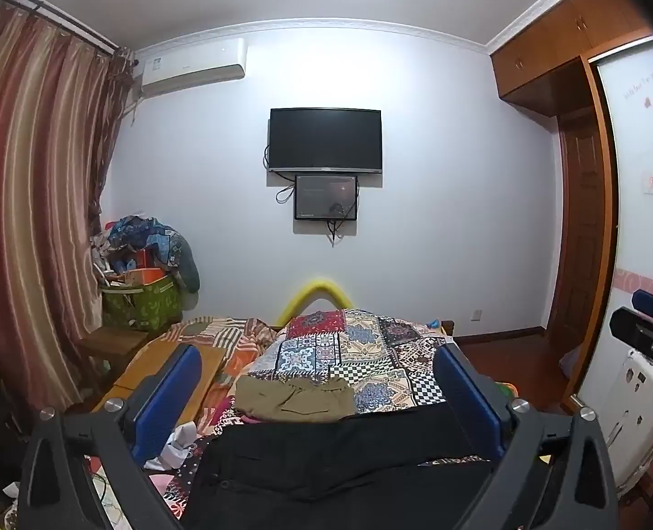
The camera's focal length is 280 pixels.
(1) How far back from the lens is the patchwork quilt at column 362, row 351? (Unit: centimeters)
Solution: 94 cm.
(2) Give me the direct distance from the spot at column 465, row 390 to the patchwork quilt at column 362, row 351. (Unit: centimeters)
Solution: 89 cm.
(3) Tell me the distance from the camera to the spot at column 465, row 390. (Unit: centimeters)
Solution: 9 cm.
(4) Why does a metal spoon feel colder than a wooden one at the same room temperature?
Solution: Metal conducts heat away from your hand faster than wood does.
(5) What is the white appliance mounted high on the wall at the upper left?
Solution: An air conditioner
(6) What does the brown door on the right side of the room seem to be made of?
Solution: It seems to be made of wood.
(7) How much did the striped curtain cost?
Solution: I can't tell the curtain's price from a photo.
